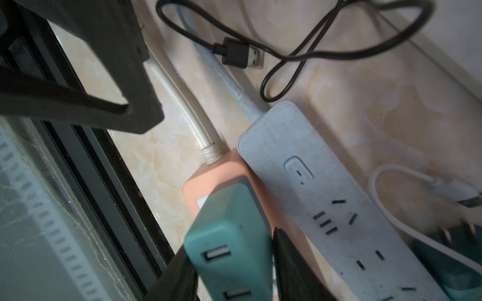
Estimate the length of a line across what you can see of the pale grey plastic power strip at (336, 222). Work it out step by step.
Real size ≈ 4.4 cm
Edge pixels: (312, 242), (368, 197)
Size in pixels = sqrt((368 - 312)^2 + (242 - 197)^2) = 72 px
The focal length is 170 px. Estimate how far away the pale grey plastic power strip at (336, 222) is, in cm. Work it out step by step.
Depth = focal length * real size / size in pixels = 170 * 4.4 / 72 = 10.4 cm
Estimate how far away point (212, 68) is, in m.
0.121
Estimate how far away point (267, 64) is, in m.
0.121
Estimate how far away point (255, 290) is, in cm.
7.0
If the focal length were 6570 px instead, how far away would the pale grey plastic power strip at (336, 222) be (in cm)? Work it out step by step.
Depth = focal length * real size / size in pixels = 6570 * 4.4 / 72 = 401.5 cm
